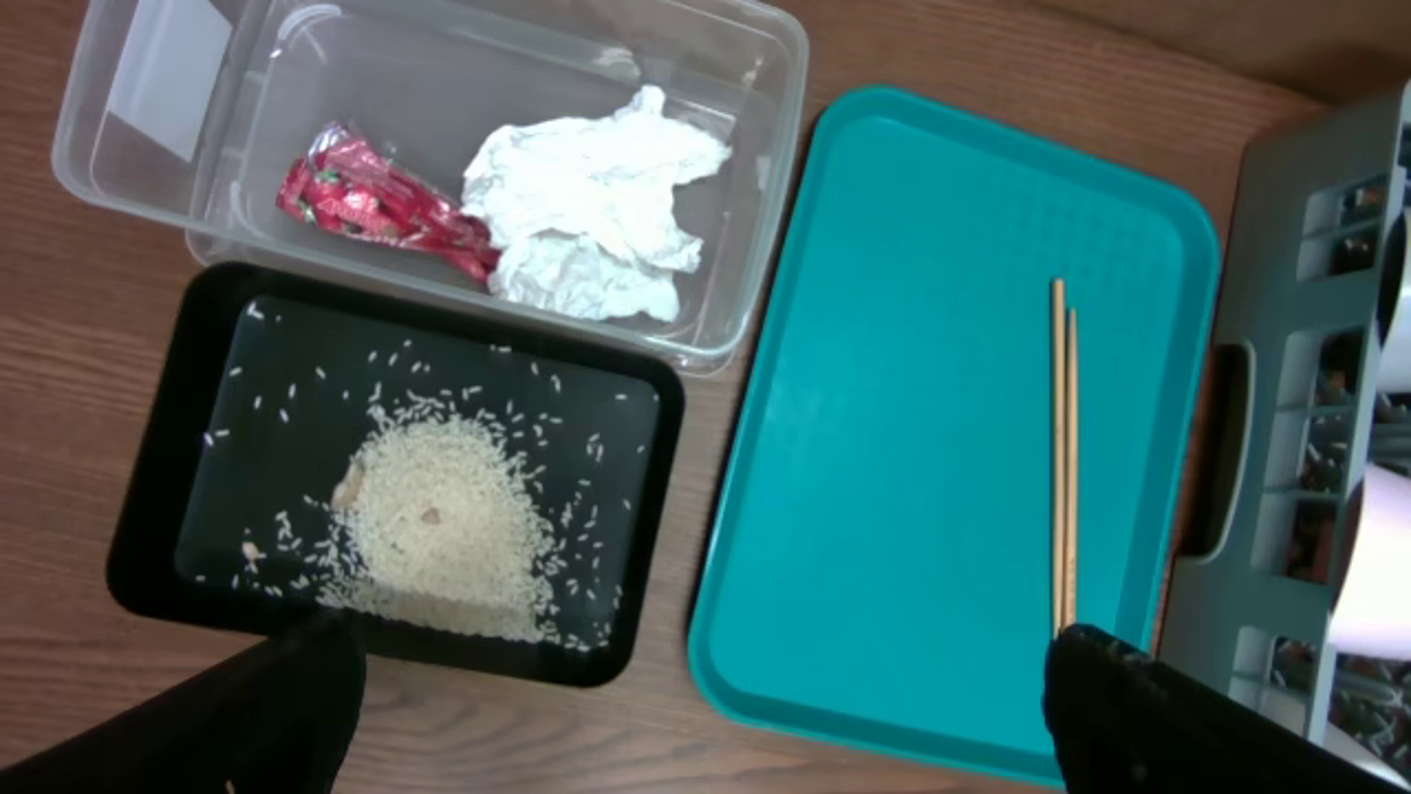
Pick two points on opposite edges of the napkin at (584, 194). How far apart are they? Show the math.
Physical span ≈ 12.1 cm
Edge pixels: (471, 163), (675, 219)
Span in the image = √((675 - 471)² + (219 - 163)²) = 212 px
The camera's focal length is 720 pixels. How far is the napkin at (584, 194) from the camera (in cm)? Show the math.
Depth = focal length · physical span / span in the image = 720 · 12.1 / 212 = 41.1 cm
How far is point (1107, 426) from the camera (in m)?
0.494
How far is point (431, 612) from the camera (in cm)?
41.5
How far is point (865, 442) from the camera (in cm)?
46.5
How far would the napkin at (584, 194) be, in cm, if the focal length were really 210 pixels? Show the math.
Depth = focal length · physical span / span in the image = 210 · 12.1 / 212 = 12.0 cm
